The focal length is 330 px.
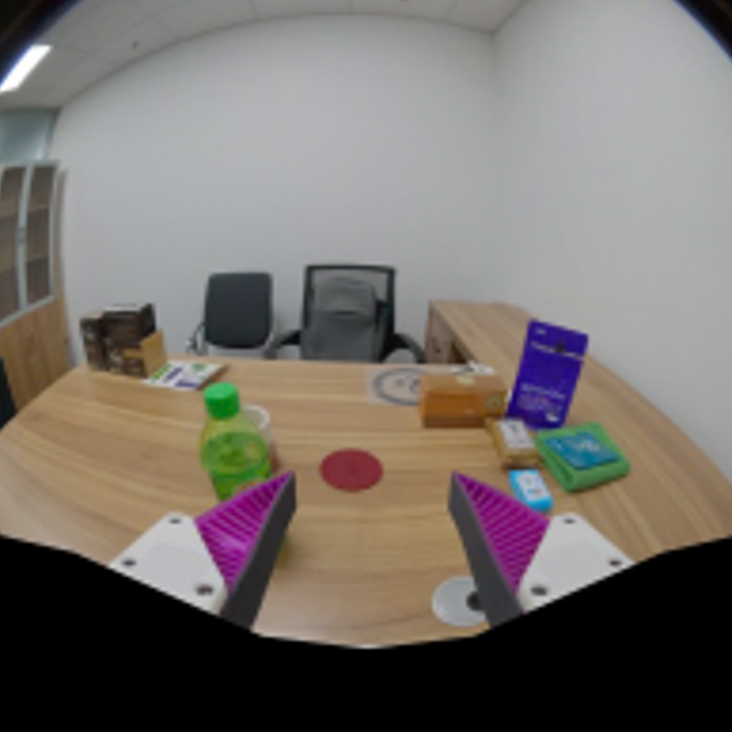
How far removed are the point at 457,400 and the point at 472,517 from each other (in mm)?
451

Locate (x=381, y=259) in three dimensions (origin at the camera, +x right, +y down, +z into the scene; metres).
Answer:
(0.083, -0.583, 1.759)

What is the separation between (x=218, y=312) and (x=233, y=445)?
1476 millimetres

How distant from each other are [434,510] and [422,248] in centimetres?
160.8

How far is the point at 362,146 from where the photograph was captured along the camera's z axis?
4.953 ft

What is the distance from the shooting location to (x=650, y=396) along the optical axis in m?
0.655

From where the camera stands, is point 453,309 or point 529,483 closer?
point 529,483

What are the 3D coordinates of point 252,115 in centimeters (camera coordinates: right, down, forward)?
(-65.3, -139.7, 138.0)

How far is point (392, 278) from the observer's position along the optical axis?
1.457m

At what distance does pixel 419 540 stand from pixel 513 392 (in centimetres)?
34.9

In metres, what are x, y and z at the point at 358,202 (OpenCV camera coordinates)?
(-0.043, -0.876, 1.635)

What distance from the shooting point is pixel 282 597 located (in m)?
0.266

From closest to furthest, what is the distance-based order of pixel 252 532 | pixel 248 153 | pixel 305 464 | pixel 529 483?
pixel 252 532
pixel 529 483
pixel 305 464
pixel 248 153

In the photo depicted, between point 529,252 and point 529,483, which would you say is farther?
point 529,252

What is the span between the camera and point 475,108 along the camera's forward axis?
142.6 cm

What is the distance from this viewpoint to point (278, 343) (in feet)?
4.480

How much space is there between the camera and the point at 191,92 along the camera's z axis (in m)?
1.248

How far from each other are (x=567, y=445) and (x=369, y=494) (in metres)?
0.321

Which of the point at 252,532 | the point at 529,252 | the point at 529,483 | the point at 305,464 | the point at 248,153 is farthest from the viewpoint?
the point at 248,153

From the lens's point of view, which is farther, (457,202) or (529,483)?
(457,202)

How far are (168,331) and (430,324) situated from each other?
157.8 cm

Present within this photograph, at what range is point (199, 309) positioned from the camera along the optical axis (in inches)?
70.47

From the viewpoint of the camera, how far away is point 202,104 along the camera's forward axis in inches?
51.15
